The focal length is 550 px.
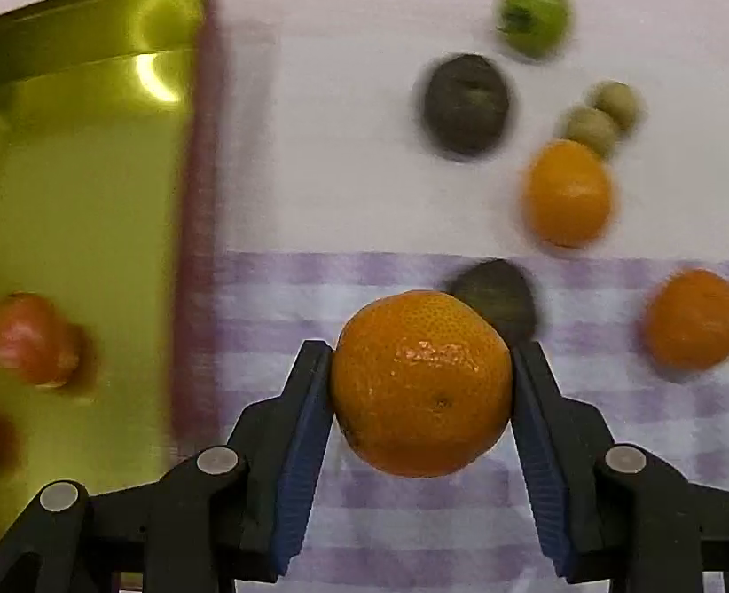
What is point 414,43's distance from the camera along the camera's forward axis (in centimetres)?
24.2

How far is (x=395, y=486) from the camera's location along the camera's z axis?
0.570ft

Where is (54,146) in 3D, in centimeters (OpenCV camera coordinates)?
(-15.1, -6.5, 22.6)

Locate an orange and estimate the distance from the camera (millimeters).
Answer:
(420, 395), 104 millimeters

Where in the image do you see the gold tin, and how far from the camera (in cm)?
(10, 181), 22.1 cm

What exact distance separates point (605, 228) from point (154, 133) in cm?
19.4

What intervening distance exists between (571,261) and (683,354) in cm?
5.8

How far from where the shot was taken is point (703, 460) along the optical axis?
0.169 metres

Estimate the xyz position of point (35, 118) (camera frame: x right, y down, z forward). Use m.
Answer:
(-0.171, -0.083, 0.233)

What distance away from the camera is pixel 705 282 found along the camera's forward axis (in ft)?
0.534

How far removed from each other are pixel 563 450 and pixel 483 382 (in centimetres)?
2.7

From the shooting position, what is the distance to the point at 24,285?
203mm

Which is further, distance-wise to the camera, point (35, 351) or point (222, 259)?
point (222, 259)

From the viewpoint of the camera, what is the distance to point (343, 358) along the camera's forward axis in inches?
4.39

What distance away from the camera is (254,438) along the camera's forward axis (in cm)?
9.1

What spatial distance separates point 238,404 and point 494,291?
0.095m

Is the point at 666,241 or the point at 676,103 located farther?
the point at 676,103

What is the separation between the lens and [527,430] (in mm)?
97

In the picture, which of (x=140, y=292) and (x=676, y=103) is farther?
(x=676, y=103)
